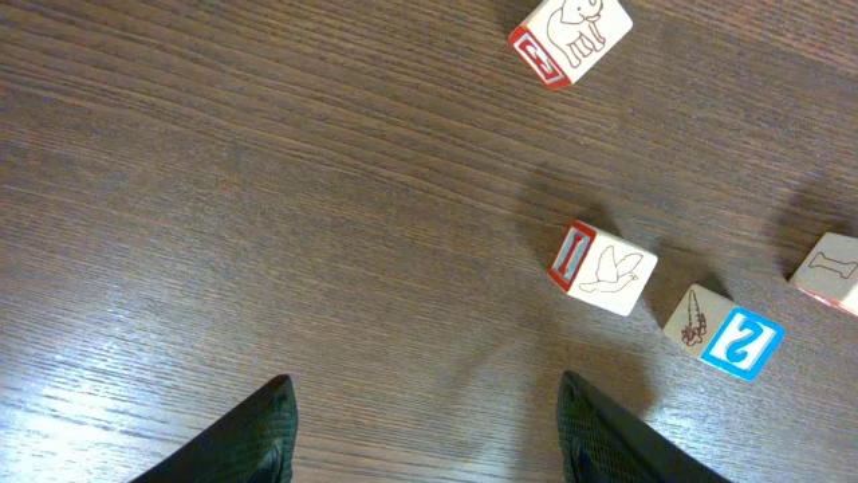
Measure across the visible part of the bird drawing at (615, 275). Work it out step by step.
True span ≈ 1.6 cm
Endpoints: (598, 263), (628, 284)
Span in pixels = √((628 − 598)² + (284 − 263)²) = 37 px
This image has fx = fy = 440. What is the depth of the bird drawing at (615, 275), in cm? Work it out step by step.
Depth = focal length × true span / span in pixels = 440 × 1.6 / 37 = 19.0 cm
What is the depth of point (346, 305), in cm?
21.5
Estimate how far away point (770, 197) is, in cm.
21.2
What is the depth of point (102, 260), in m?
0.20
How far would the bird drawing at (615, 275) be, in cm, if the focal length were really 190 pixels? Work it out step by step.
Depth = focal length × true span / span in pixels = 190 × 1.6 / 37 = 8.2 cm
